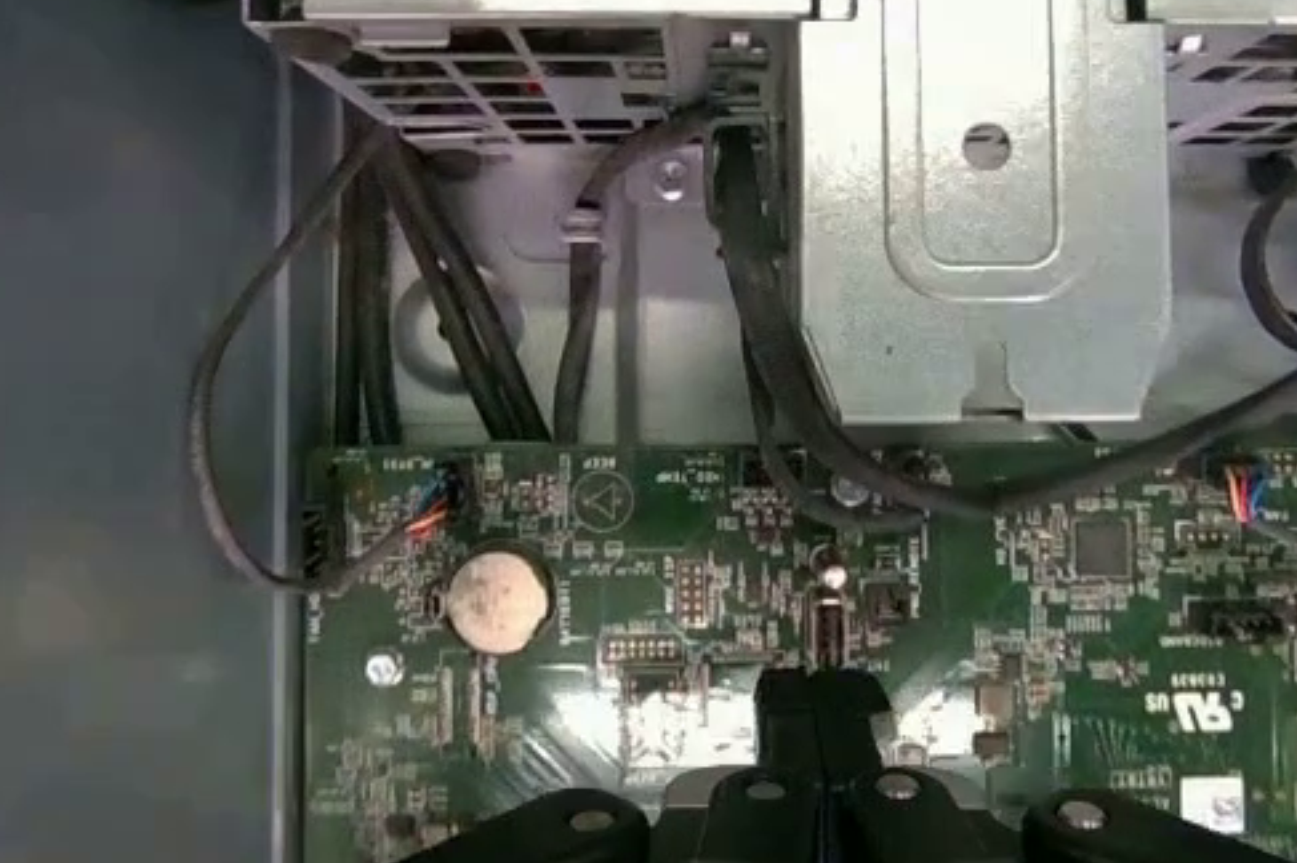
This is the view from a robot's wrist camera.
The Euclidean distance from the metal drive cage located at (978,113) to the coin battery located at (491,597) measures 13.4 cm.
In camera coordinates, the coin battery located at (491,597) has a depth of 20.7 cm.
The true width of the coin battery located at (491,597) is 2.0 cm.
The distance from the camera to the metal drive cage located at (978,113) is 13.7 cm.
